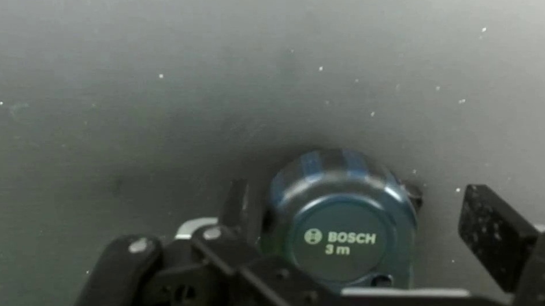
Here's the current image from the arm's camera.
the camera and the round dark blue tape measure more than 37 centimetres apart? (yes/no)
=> No.
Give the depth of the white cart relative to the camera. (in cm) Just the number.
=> Not in the image.
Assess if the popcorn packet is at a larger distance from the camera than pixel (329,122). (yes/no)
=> Not visible.
